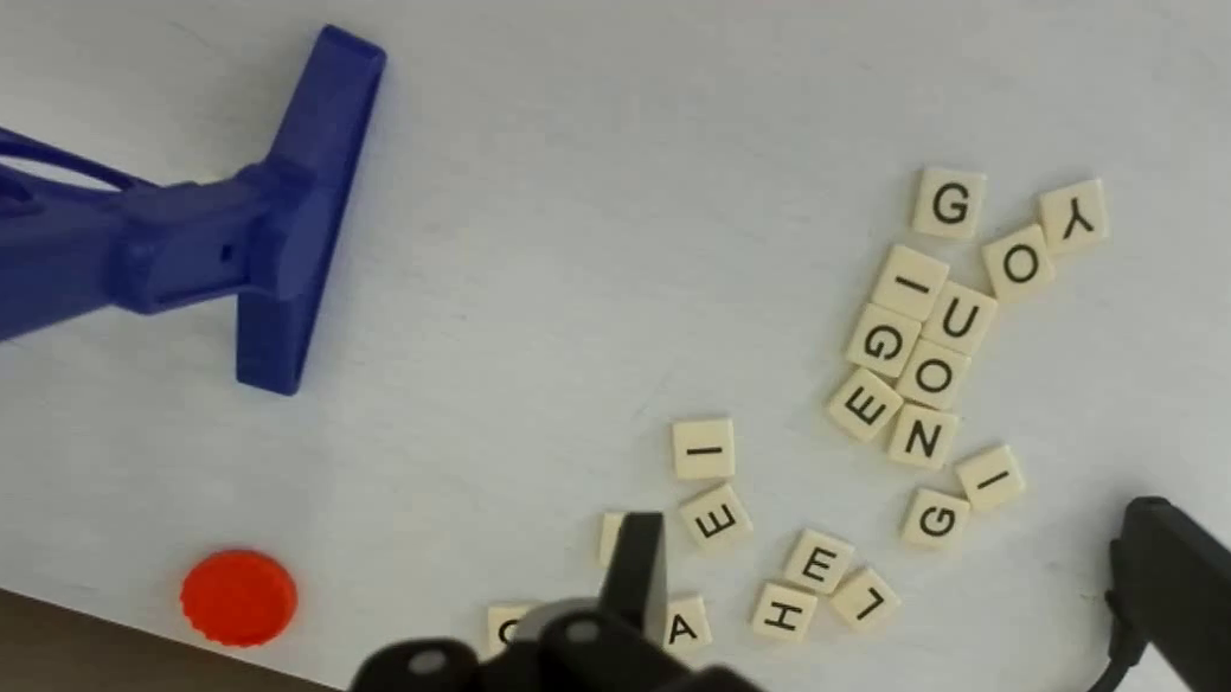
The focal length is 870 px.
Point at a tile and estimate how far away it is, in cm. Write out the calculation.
Pixel: (863, 404)
Edges: (843, 428), (884, 382)
Size in pixels = √((884 − 843)² + (428 − 382)²) = 62 px
True size ≈ 1.9 cm
Depth = focal length × true size ÷ size in pixels = 870 × 1.9 ÷ 62 = 26.7 cm
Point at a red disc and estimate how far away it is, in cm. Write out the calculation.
Pixel: (237, 588)
Edges: (180, 598), (296, 598)
Size in pixels = 296 − 180 = 116 px
True size ≈ 3.4 cm
Depth = focal length × true size ÷ size in pixels = 870 × 3.4 ÷ 116 = 25.5 cm
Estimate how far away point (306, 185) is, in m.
0.214
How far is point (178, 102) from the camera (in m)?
0.228
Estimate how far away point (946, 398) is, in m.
0.270
